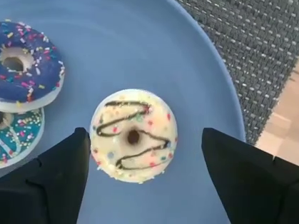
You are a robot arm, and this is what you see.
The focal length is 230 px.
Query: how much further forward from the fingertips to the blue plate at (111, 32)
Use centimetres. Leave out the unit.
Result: 3.7
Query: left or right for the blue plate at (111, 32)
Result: left
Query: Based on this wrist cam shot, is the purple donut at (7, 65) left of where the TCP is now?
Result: yes
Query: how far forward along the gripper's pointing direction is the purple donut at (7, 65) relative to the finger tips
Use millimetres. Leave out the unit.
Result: 21
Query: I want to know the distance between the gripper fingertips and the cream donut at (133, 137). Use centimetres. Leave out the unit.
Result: 0.7
